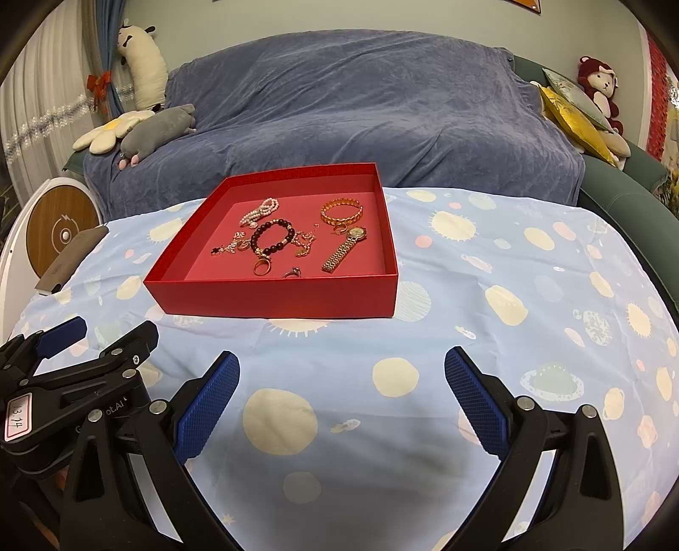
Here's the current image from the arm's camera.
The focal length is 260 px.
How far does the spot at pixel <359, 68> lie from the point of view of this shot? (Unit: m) ~0.915 metres.
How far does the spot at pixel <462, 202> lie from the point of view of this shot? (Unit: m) ~0.368 metres.
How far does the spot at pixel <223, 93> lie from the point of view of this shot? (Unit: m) ~1.067 metres.
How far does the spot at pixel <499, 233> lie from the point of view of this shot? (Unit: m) ~0.304 metres.
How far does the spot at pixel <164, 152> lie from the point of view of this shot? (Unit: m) ~0.838 metres.
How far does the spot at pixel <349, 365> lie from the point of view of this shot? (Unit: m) ~0.192 metres.
